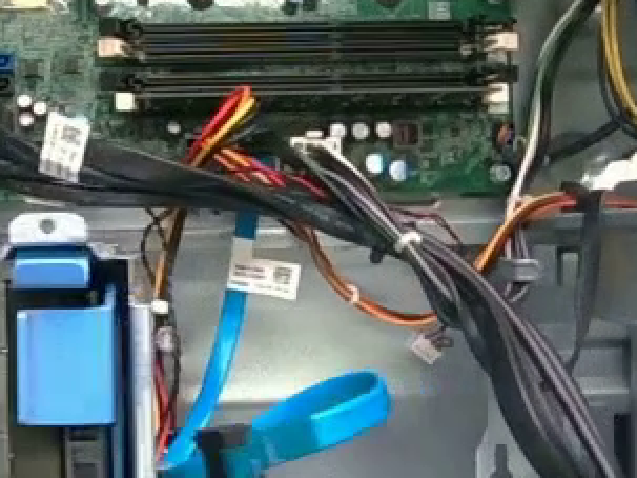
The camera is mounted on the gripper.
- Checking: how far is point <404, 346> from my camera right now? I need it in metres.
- 0.359 m
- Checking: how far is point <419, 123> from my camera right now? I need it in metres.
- 0.337 m
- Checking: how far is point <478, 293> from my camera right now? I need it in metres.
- 0.272 m
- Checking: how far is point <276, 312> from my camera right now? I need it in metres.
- 0.349 m
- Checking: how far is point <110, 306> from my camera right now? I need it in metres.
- 0.187 m
